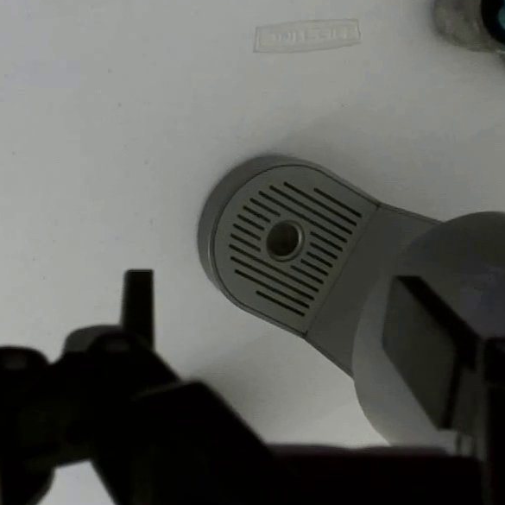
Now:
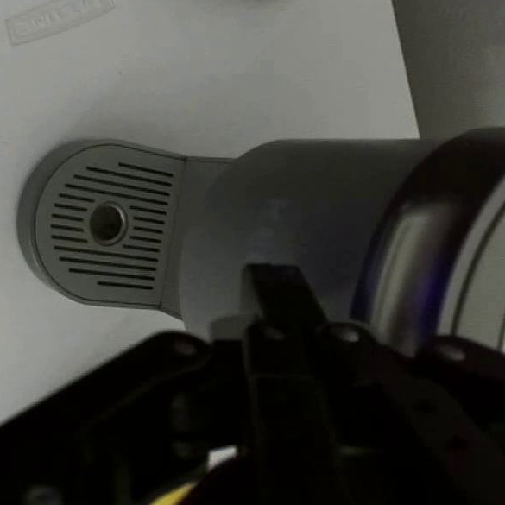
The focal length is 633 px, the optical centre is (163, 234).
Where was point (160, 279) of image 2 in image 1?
[315, 309]
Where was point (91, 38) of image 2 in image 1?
[328, 65]
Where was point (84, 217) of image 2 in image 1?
[265, 227]
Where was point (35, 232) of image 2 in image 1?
[217, 226]
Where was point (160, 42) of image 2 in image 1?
[391, 87]
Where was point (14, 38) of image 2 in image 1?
[258, 45]
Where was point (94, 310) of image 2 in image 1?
[244, 316]
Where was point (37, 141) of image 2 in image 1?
[245, 144]
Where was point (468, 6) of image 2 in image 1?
out of view
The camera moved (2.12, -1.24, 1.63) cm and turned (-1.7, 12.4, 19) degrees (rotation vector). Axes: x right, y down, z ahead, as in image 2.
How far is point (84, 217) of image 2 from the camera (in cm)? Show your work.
Match in image 1: (265, 227)
Lens distortion: small
With the camera's turn undone = (265, 227) rotated by (1.7, -12.4, -19) degrees = (119, 199)
Disparity in x = 119 - 84 = 35 px
Pixels from centre = 119 - 163 = -44 px
Depth = (focal length · move right - pixels from centre · move ahead) / disparity = (633 · 2.12 - (-44) · 1.63) / 35 = (1341.96 - (-71.72)) / 35 = 1413.68 / 35 = 40.4 cm
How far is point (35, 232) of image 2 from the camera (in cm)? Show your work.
Match in image 1: (217, 226)
Lens distortion: small
With the camera's turn undone = (217, 226) rotated by (1.7, -12.4, -19) degrees = (73, 213)
Disparity in x = 73 - 35 = 38 px
Pixels from centre = 73 - 163 = -90 px
Depth = (focal length · move right - pixels from centre · move ahead) / disparity = (633 · 2.12 - (-90) · 1.63) / 38 = (1341.96 - (-146.7)) / 38 = 1488.66 / 38 = 39.2 cm
